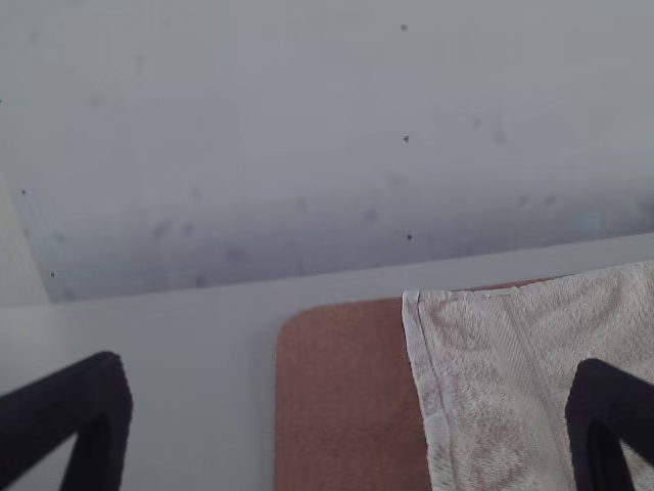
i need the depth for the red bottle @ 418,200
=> No red bottle in view, so I can't say.
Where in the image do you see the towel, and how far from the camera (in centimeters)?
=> 481,394, 35.8 centimetres
